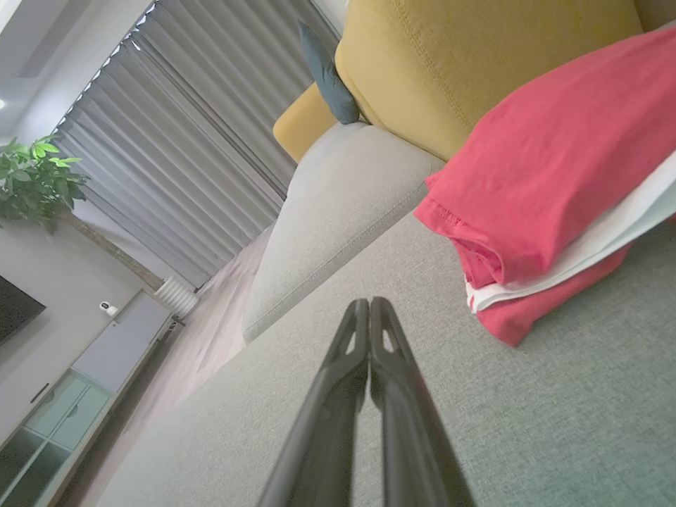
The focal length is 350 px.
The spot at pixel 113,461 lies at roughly 6.1 ft from the camera.
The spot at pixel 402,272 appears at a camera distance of 1.0 ft.
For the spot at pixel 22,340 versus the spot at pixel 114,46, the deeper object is the spot at pixel 114,46.
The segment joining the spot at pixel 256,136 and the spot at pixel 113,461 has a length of 9.7 ft.
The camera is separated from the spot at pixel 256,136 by 12.0 ft.
